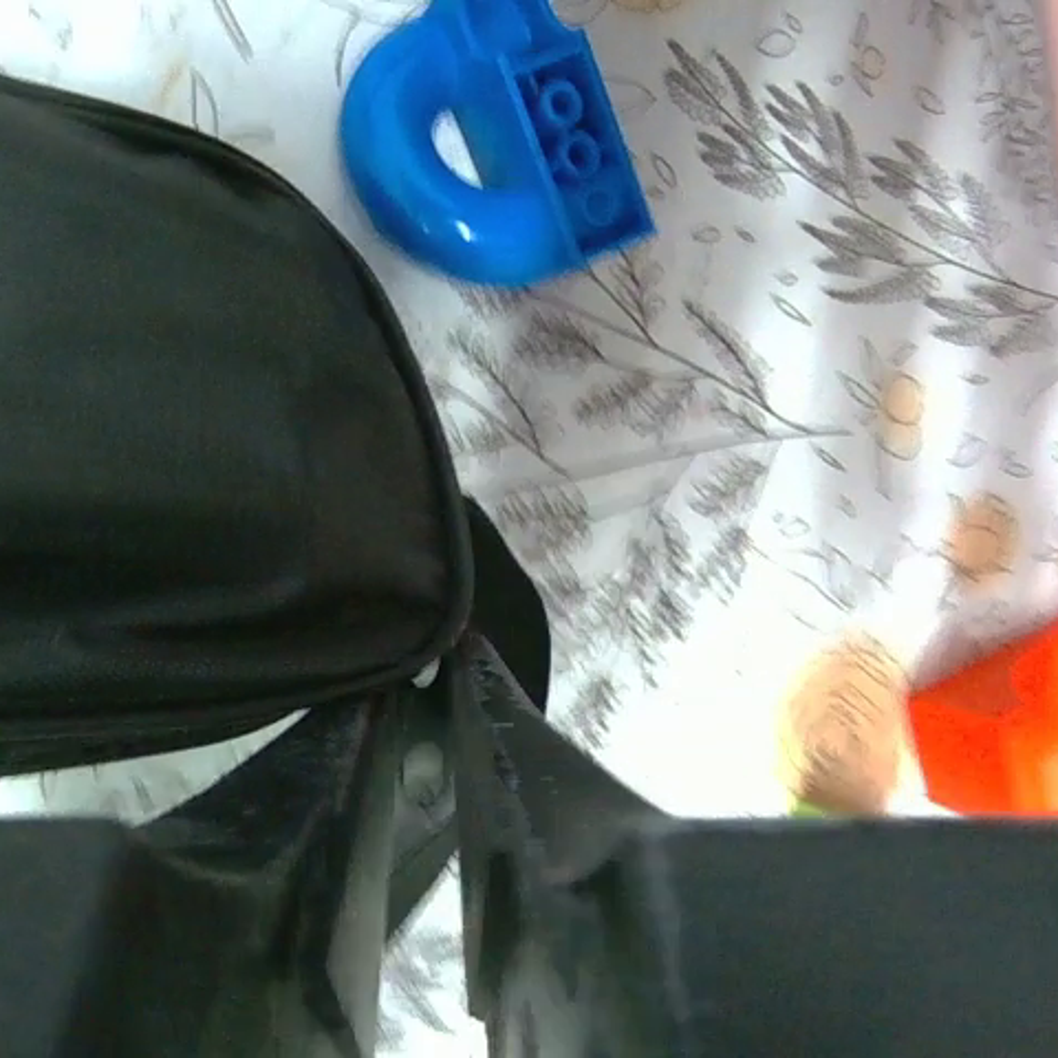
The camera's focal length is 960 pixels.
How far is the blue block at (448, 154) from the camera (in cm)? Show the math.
Physical span ≈ 4.2 cm
Edge pixels: (355, 188), (606, 98)
Apparent span = √((606 - 355)² + (188 - 98)²) = 267 px
Distance from the camera = focal length · physical span / apparent span = 960 · 4.2 / 267 = 15.1 cm
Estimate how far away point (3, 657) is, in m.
0.124
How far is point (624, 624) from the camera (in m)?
0.179
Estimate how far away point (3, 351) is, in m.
0.124
